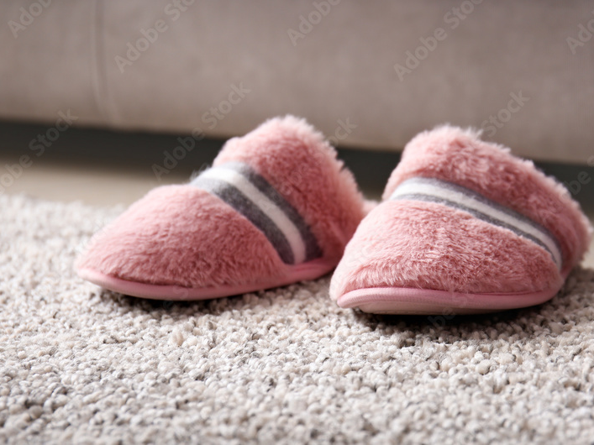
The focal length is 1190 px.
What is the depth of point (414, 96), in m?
1.06
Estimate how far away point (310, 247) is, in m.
0.88
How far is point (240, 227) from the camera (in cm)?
83.7
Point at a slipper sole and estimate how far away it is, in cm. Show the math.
Location: (197, 293)
Edges: (81, 278), (333, 265)
Size in pixels = sqrt((333 - 81)^2 + (278 - 265)^2) = 252 px
Real size ≈ 17.1 cm
Depth = focal length * real size / size in pixels = 1190 * 17.1 / 252 = 80.8 cm
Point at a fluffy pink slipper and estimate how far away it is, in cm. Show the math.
Location: (234, 222)
Edges: (83, 278), (353, 180)
Size in pixels = sqrt((353 - 83)^2 + (278 - 180)^2) = 287 px
Real size ≈ 20.5 cm
Depth = focal length * real size / size in pixels = 1190 * 20.5 / 287 = 85.0 cm
